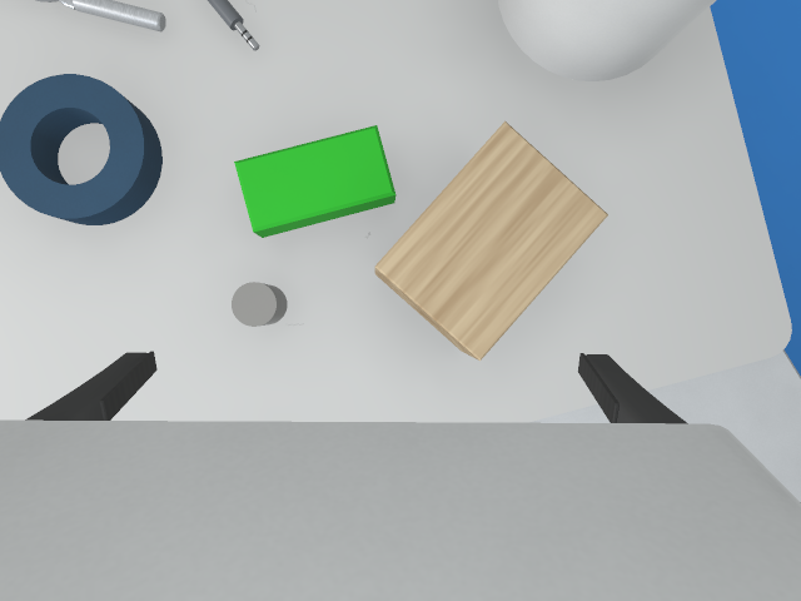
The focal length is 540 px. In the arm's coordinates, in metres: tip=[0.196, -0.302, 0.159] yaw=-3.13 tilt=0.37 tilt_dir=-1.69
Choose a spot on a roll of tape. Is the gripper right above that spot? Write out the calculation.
Roll of tape: pixel (45, 133)
Going straight down, the gripper lands at: (371, 338)
Error right in the image ≈ -0.138 m
Error up in the image ≈ 0.088 m
Image right, in the arm's axes = (cos(yaw), sin(yaw)) = (cos(-3.13), sin(-3.13)) = (-1.000, -0.012)
Image up, in the arm's axes = (-sin(yaw), cos(yaw)) = (0.012, -1.000)
Move = error right × image right + error up × image up = -0.138 × (-1.000, -0.012) + 0.088 × (0.012, -1.000) = (0.139, -0.086) m
New position = tip + move = (0.196, -0.302) + (0.139, -0.086) = (0.335, -0.388) m
Distance to move = √(0.139² + (-0.086)²) = 0.163 m
Lined up (within 0.02 m)? 0.163 ≥ 0.02, so no
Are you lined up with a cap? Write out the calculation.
Cap: pixel (258, 304)
Going straight down, the gripper lands at: (371, 338)
Error right in the image ≈ -0.046 m
Error up in the image ≈ 0.015 m
Image right, in the arm's axes = (cos(yaw), sin(yaw)) = (cos(-3.13), sin(-3.13)) = (-1.000, -0.012)
Image up, in the arm's axes = (-sin(yaw), cos(yaw)) = (0.012, -1.000)
Move = error right × image right + error up × image up = -0.046 × (-1.000, -0.012) + 0.015 × (0.012, -1.000) = (0.046, -0.014) m
New position = tip + move = (0.196, -0.302) + (0.046, -0.014) = (0.242, -0.316) m
Distance to move = √(0.046² + (-0.014)²) = 0.048 m
Lined up (within 0.02 m)? 0.048 ≥ 0.02, so no
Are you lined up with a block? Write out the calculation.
Block: pixel (489, 242)
Going straight down, the gripper lands at: (371, 338)
Error right in the image ≈ 0.043 m
Error up in the image ≈ 0.038 m
Image right, in the arm's axes = (cos(yaw), sin(yaw)) = (cos(-3.13), sin(-3.13)) = (-1.000, -0.012)
Image up, in the arm's axes = (-sin(yaw), cos(yaw)) = (0.012, -1.000)
Move = error right × image right + error up × image up = 0.043 × (-1.000, -0.012) + 0.038 × (0.012, -1.000) = (-0.043, -0.039) m
New position = tip + move = (0.196, -0.302) + (-0.043, -0.039) = (0.153, -0.341) m
Distance to move = √((-0.043)² + (-0.039)²) = 0.058 m
Lined up (within 0.02 m)? 0.058 ≥ 0.02, so no
